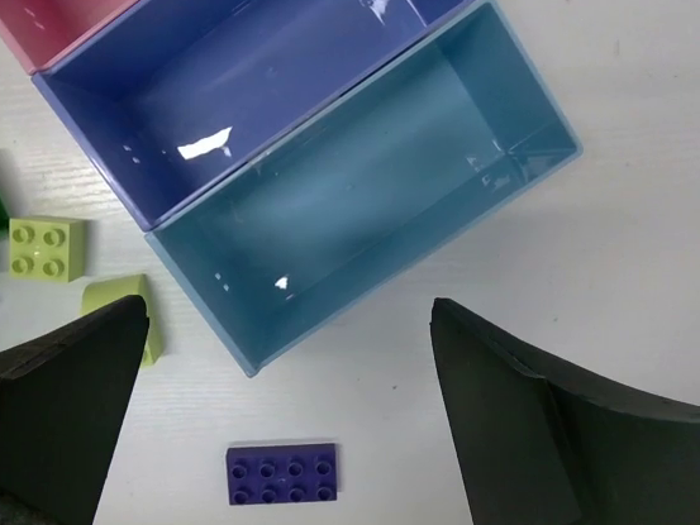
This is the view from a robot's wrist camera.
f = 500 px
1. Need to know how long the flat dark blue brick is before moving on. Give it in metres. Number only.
0.064
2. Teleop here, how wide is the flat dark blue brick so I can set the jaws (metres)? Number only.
0.035
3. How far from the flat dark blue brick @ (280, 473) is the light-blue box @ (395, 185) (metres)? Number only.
0.180
